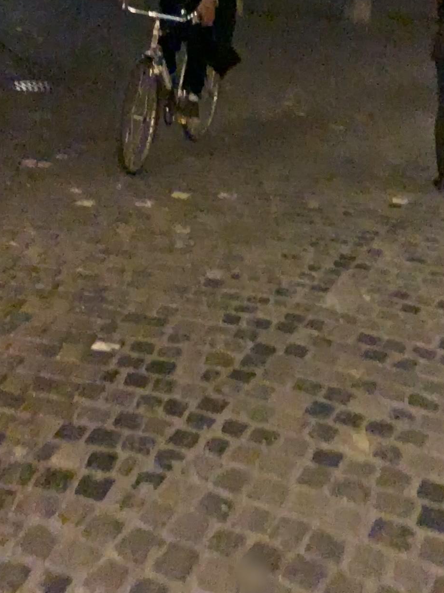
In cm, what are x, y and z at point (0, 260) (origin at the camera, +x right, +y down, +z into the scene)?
(-95, -15, 334)

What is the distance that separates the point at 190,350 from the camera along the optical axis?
2.62 m

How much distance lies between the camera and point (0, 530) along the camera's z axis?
1.80 meters

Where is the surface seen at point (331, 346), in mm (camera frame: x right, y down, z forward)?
(386, 178, 2679)

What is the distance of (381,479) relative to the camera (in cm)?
200

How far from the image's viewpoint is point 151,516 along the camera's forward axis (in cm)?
185

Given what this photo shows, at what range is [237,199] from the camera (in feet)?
14.0

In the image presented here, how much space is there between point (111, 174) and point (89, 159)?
37 centimetres

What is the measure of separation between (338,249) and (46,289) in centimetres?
136

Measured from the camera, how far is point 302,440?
7.07 feet

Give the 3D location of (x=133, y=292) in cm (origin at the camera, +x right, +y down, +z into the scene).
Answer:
(-35, -1, 305)

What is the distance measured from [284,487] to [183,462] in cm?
28

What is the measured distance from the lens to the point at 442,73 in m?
4.30

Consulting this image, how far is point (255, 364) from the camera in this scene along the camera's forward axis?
2.54 m

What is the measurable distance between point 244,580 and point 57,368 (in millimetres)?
1077

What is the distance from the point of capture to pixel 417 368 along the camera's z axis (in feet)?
8.40
